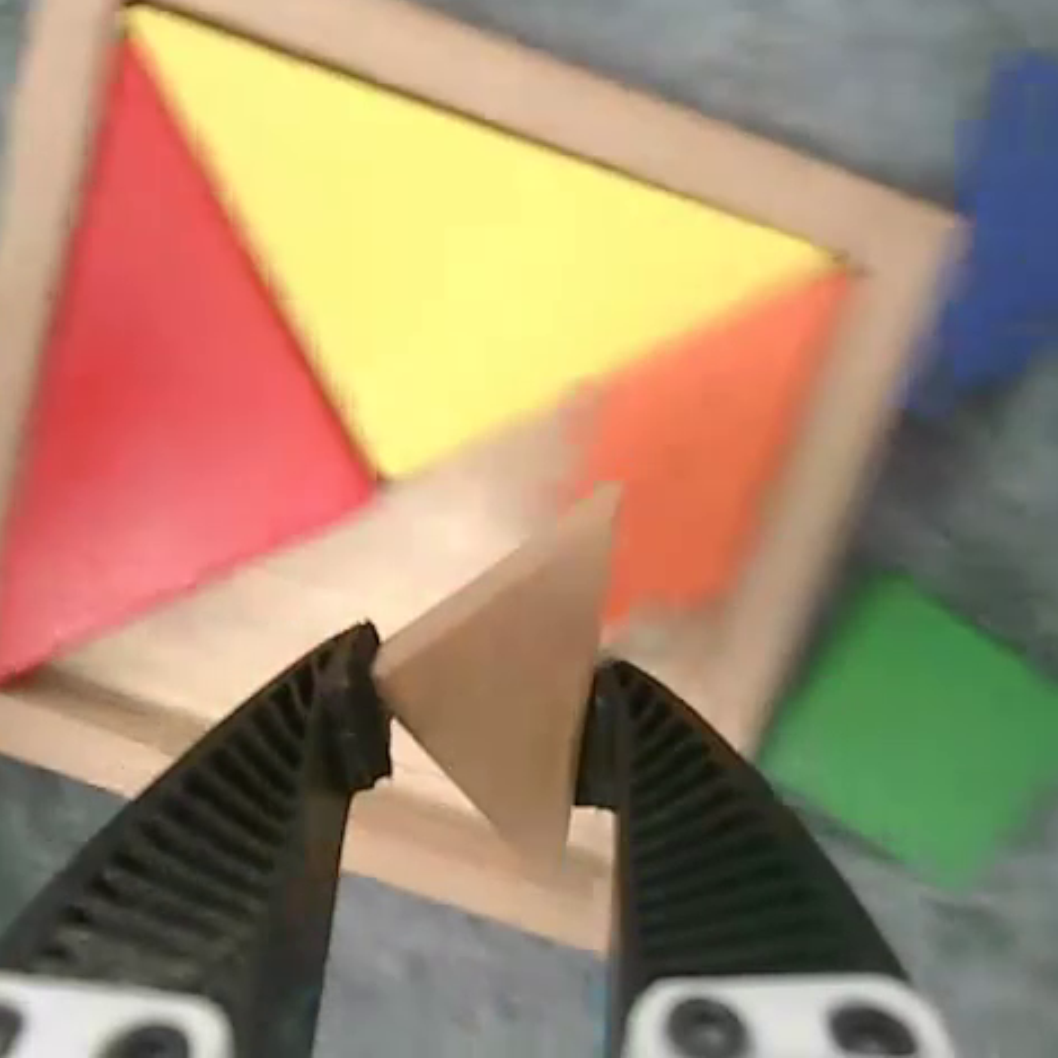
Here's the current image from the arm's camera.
Camera distance of the square wooden tray at column 894, row 292?
It's roughly 0.140 m from the lens.

Width of the green square at column 928, row 732 please.
0.045 m

How far is the pale wooden triangle at column 522, row 630 from me, looking through this camera?
Maybe 0.111 m.

Let me know the depth of the large red triangle at column 159, row 427.
I'd say 0.153 m.

